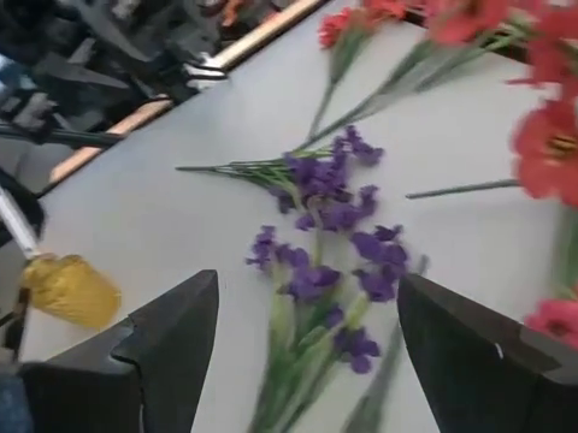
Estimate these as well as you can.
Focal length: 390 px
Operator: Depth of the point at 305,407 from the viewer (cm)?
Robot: around 30.1 centimeters
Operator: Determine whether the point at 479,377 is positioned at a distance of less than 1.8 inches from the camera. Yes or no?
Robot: no
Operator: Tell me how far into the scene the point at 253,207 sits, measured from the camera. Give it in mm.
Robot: around 482 millimeters
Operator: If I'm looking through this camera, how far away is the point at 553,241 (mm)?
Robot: around 301 millimeters
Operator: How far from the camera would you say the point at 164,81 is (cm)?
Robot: around 70.0 centimeters
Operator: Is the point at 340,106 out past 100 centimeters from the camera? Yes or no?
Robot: no
